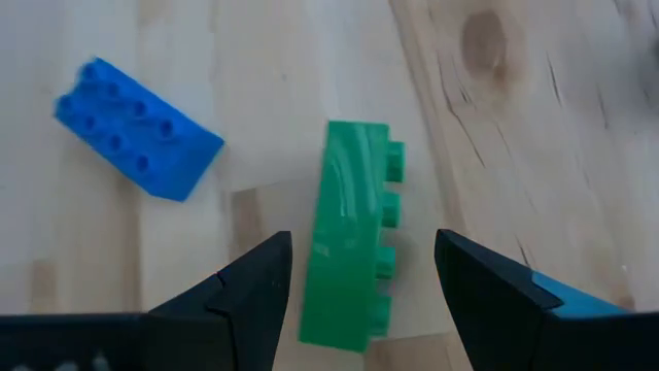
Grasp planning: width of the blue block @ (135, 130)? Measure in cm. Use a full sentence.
From the image, the width of the blue block @ (135, 130) is estimated at 3.1 cm.
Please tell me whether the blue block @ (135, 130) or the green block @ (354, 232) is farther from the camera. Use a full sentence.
For the blue block @ (135, 130) versus the green block @ (354, 232), the deeper object is the blue block.
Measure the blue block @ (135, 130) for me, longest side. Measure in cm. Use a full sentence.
The actual length of the blue block @ (135, 130) is close to 6.3 cm.
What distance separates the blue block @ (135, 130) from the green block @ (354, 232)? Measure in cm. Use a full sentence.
Measured point to point, the blue block @ (135, 130) and the green block @ (354, 232) are 9.5 cm apart.
